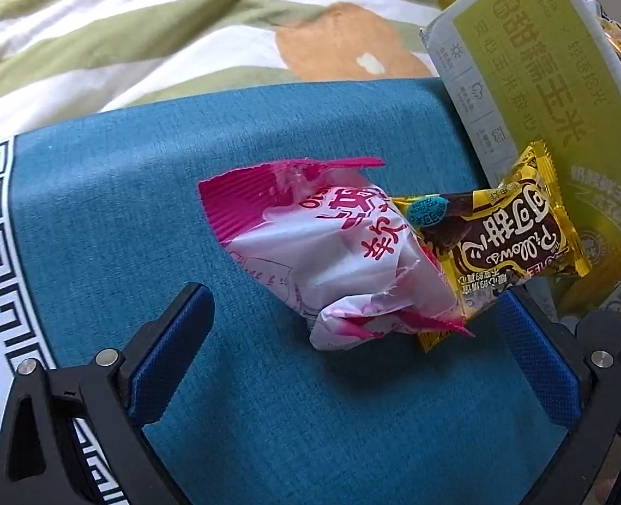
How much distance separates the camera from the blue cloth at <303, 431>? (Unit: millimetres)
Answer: That's 138mm.
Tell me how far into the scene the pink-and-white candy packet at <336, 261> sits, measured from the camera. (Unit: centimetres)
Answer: 10.6cm or so.
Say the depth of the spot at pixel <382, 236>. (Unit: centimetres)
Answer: Around 10.7cm.
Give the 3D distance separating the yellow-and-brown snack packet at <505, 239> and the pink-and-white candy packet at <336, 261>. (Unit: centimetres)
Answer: About 8.4cm.
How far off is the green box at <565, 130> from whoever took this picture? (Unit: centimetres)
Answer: It's 13.5cm away.
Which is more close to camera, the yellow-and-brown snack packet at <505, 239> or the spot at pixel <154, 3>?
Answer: The yellow-and-brown snack packet at <505, 239> is closest.
